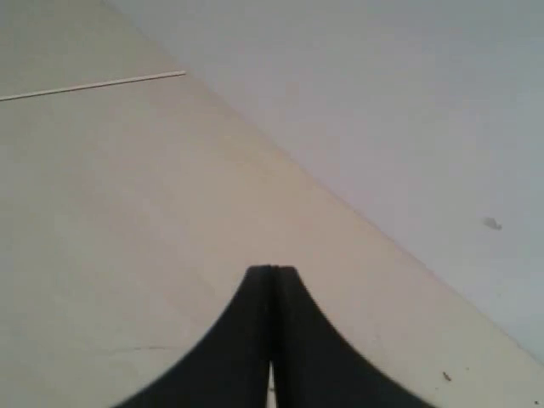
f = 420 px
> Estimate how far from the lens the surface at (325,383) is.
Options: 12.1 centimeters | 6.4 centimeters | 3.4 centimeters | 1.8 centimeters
6.4 centimeters
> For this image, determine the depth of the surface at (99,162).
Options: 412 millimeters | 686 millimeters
412 millimeters
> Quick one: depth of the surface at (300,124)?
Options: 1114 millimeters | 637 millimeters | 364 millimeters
637 millimeters
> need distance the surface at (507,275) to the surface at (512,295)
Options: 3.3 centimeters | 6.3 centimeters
3.3 centimeters
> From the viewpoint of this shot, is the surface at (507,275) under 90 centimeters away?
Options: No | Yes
Yes
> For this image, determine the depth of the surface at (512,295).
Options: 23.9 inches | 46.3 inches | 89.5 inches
23.9 inches
